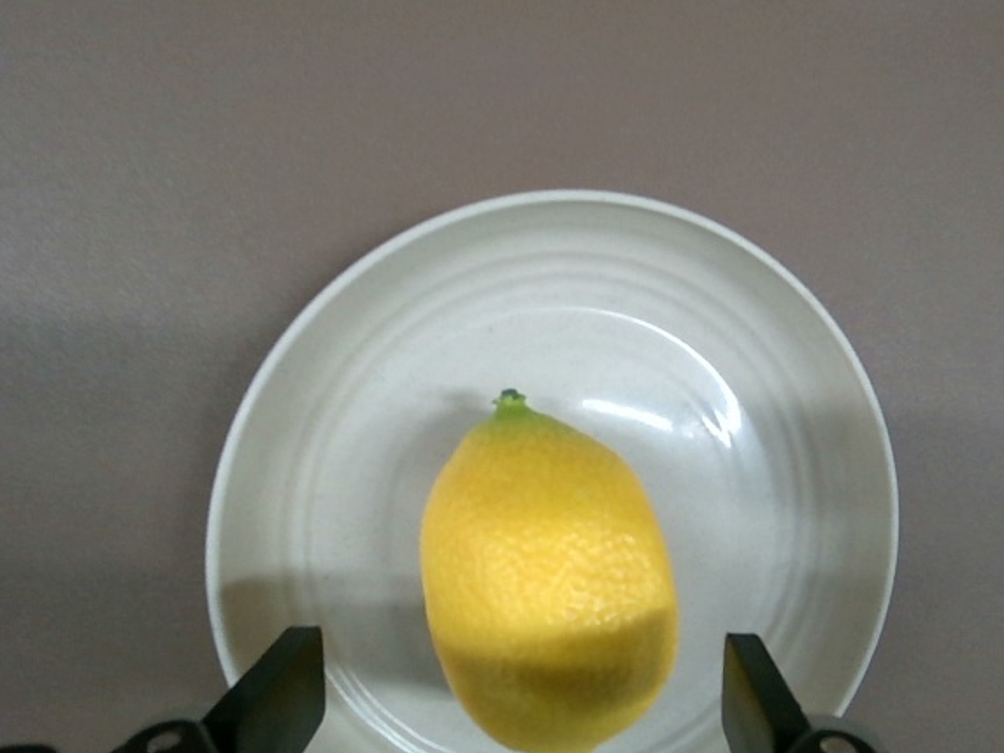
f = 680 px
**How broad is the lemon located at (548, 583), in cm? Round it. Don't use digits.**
Seven centimetres

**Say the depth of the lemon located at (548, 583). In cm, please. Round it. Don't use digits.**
Fifteen centimetres

